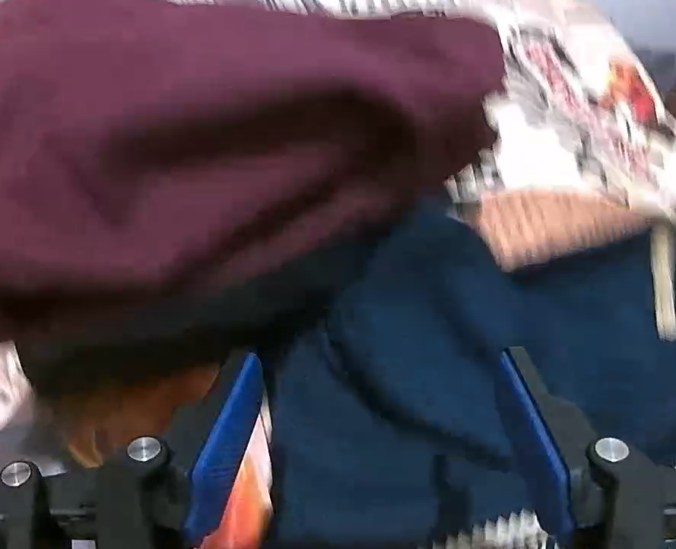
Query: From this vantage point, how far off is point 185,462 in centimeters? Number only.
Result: 7.6
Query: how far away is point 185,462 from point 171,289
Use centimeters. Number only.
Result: 7.5
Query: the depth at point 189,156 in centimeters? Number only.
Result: 13.2
